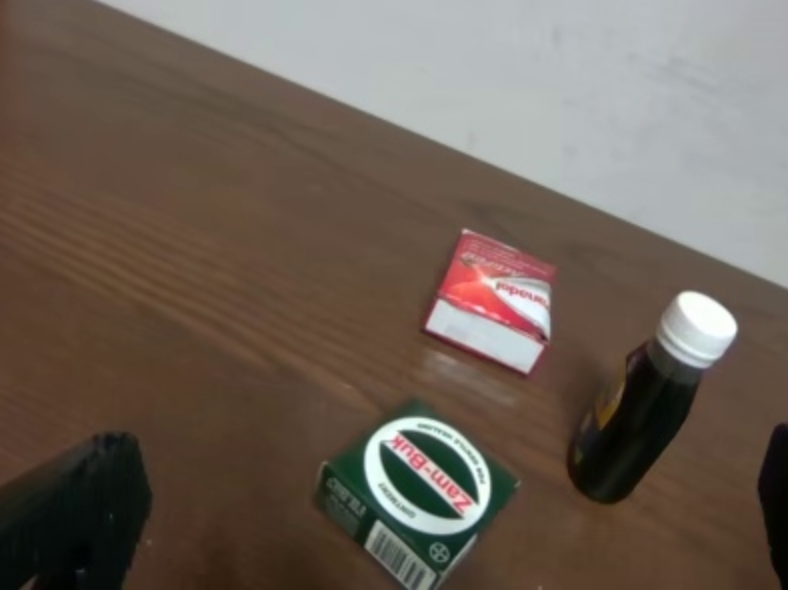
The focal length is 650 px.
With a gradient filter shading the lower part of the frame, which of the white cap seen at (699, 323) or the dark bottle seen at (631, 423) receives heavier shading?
the dark bottle
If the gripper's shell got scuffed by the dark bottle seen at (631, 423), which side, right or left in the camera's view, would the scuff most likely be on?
right
